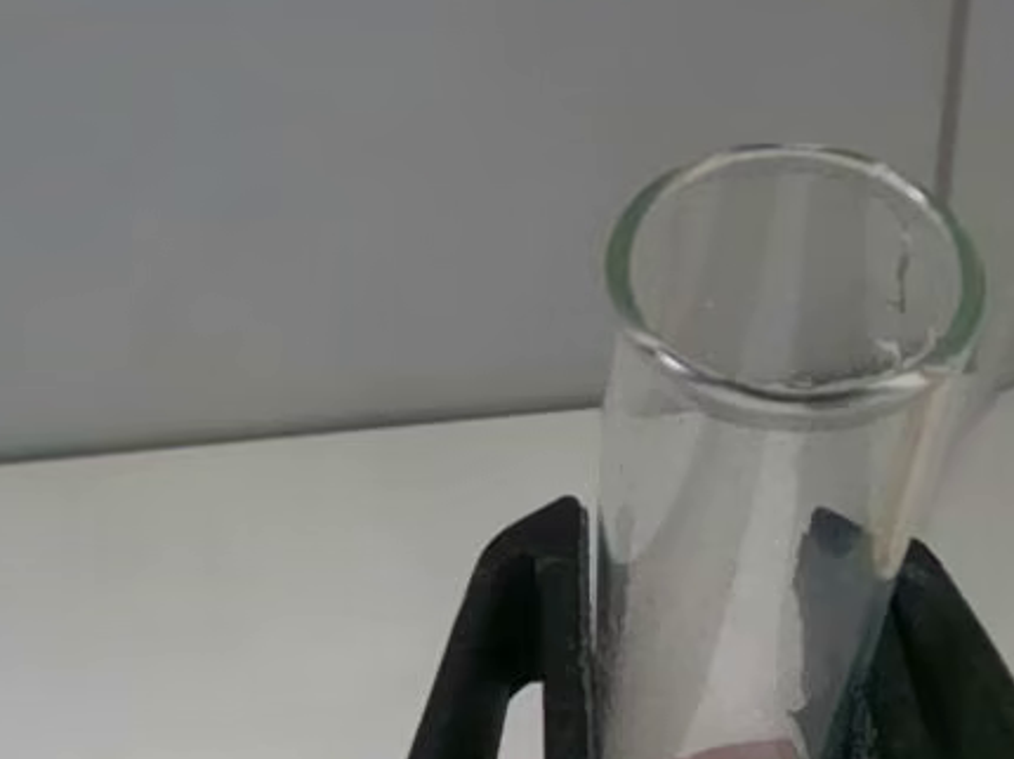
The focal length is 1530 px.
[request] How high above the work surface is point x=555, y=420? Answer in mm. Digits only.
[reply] 0
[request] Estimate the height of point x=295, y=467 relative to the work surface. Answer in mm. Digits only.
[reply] 0
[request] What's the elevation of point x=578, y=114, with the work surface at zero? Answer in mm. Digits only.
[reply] 85
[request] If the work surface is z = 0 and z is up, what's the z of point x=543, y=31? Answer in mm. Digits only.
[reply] 105
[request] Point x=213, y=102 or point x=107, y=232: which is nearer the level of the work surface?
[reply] point x=107, y=232
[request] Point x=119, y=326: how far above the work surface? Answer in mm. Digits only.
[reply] 41
